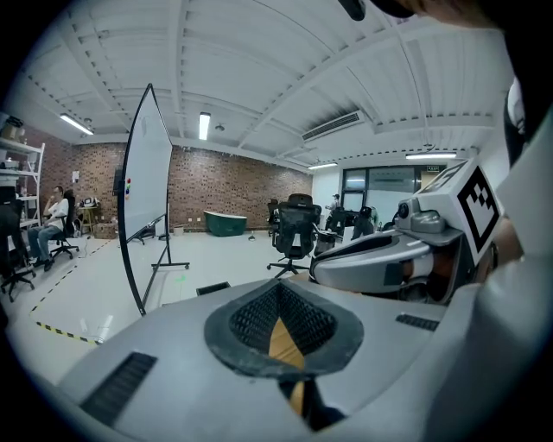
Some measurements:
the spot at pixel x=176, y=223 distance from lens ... 320 cm
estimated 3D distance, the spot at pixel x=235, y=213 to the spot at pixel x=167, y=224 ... 266 cm
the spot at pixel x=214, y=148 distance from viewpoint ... 345 cm
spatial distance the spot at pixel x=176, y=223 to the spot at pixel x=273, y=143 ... 375 cm
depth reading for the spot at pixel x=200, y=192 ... 345 cm
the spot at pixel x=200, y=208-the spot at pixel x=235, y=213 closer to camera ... the spot at pixel x=200, y=208
